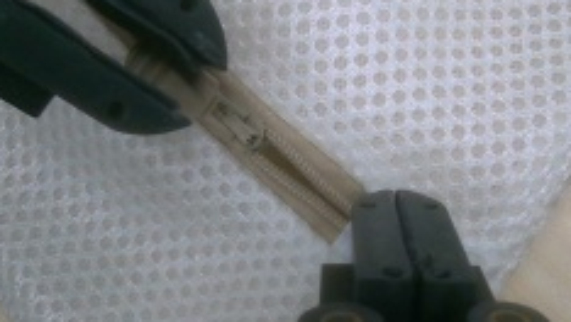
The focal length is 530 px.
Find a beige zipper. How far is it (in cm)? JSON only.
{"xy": [306, 176], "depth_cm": 11.4}
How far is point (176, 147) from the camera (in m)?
0.12
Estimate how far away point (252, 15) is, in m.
0.12
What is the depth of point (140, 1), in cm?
8.3
